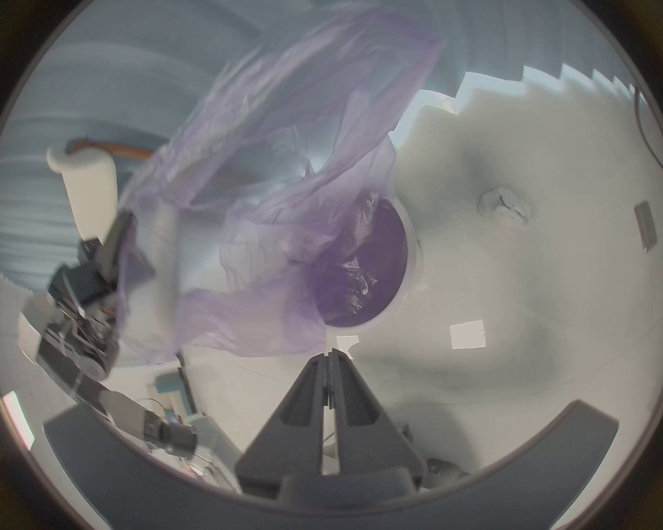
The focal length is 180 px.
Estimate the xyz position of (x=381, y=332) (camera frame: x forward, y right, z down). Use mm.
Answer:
(461, 134, 176)

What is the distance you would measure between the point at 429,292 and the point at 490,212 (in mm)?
228

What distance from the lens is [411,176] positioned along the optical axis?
431 mm

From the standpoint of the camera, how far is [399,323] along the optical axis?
0.43 metres

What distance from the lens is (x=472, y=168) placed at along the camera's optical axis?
0.34 m

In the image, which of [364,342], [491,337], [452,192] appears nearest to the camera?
[491,337]

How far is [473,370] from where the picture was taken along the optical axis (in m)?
0.31

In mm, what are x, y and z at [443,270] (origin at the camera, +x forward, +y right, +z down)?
(379, 259, 9)

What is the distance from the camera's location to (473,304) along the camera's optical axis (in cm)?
33.3

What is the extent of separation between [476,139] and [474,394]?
62.9 cm

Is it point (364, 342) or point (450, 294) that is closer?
point (450, 294)

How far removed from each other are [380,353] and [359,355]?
0.07 m

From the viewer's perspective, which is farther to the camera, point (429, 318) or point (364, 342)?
point (364, 342)

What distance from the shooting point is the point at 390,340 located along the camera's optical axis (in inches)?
17.47

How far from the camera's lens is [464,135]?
341mm

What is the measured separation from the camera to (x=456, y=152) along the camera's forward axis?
35.8 cm

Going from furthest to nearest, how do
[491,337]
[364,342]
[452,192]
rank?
[364,342] → [452,192] → [491,337]

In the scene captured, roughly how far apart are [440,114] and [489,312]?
54.5cm

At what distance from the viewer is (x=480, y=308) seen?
32.3cm

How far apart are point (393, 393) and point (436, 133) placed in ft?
2.41

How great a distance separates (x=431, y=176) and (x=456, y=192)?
7.8cm

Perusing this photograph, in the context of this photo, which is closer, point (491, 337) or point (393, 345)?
point (491, 337)

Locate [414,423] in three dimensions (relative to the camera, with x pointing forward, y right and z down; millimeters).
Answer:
(372, 227, 433)
